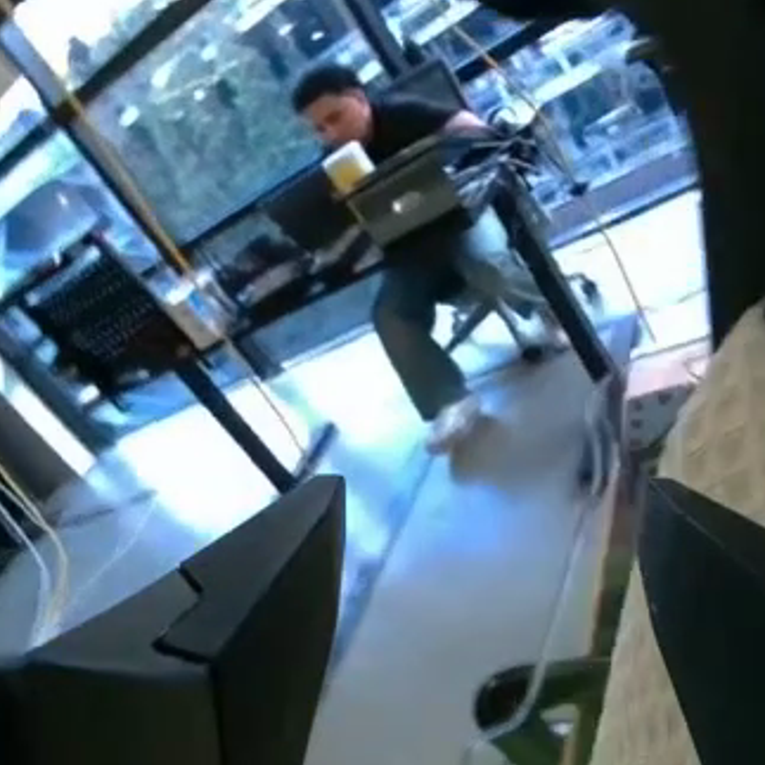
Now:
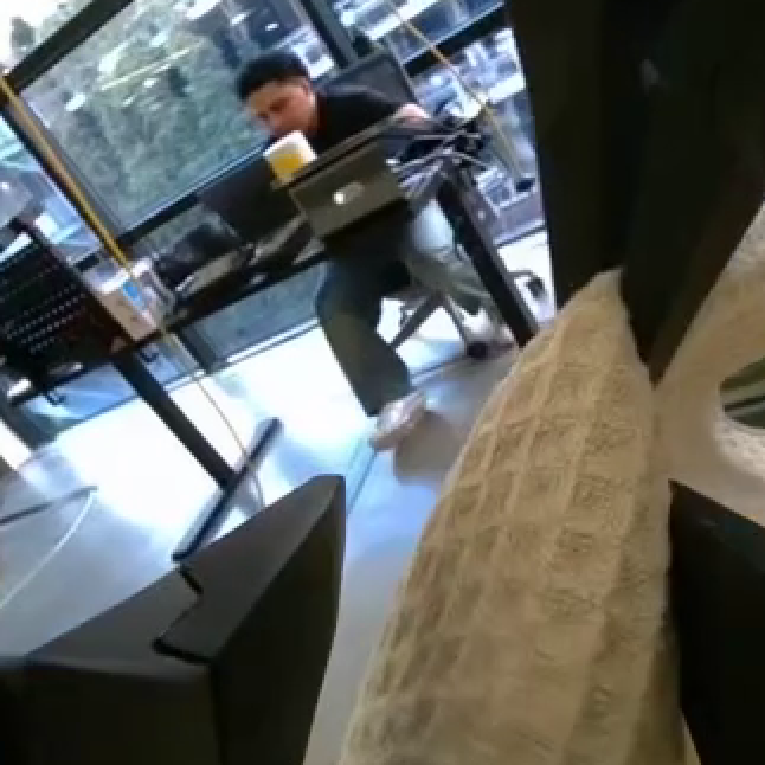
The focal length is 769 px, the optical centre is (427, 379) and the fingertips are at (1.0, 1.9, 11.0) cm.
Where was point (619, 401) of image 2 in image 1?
out of view
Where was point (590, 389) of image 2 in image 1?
out of view
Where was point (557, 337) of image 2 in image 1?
[737, 361]
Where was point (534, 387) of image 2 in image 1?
[728, 405]
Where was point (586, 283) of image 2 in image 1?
[744, 311]
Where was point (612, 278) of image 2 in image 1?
[762, 306]
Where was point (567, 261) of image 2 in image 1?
[724, 292]
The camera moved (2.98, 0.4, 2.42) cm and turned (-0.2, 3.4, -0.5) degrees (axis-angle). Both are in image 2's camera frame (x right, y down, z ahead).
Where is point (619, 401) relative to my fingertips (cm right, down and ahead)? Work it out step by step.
In image 1: out of view, so can't triangulate
Depth ~ 9.9 cm
Right of the camera = (x - centre x) * depth / focal length = (619 - 427) * 9.9 / 769 = 2.5 cm
Down from the camera = (y - centre y) * depth / focal length = (401 - 379) * 9.9 / 769 = 0.3 cm
Offset = (right, down, depth) - fingertips = (2.5, 0.3, 9.9) - (1.0, 1.9, 11.0) = (1.5, -1.6, -1.1) cm
Between the fingers? no
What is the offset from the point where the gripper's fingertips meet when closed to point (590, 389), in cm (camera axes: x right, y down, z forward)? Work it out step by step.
In image 1: out of view, so can't triangulate
Depth ~ 10.0 cm
Right of the camera = (x - centre x) * depth / focal length = (590 - 427) * 10.0 / 769 = 2.1 cm
Down from the camera = (y - centre y) * depth / focal length = (389 - 379) * 10.0 / 769 = 0.1 cm
Offset = (right, down, depth) - fingertips = (2.1, 0.1, 10.0) - (1.0, 1.9, 11.0) = (1.1, -1.8, -1.0) cm
Between the fingers? no
